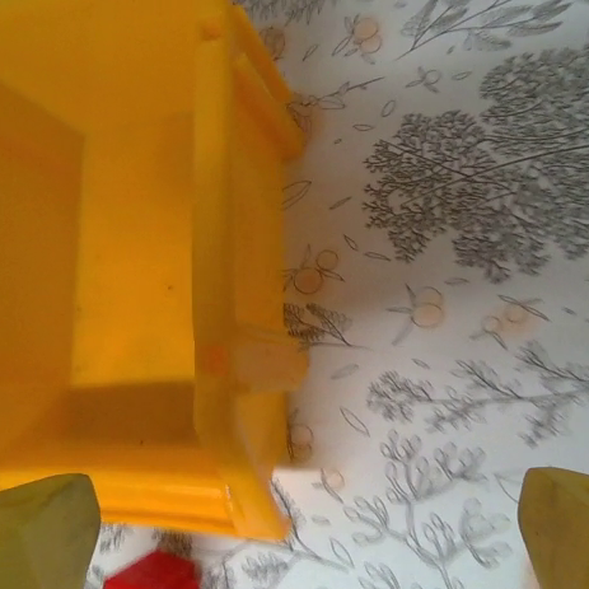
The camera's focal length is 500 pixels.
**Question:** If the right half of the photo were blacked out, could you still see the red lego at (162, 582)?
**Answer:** Yes.

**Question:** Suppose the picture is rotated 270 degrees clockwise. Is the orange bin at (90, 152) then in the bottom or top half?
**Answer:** Bottom.

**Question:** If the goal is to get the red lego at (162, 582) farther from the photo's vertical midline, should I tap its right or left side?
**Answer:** Right.

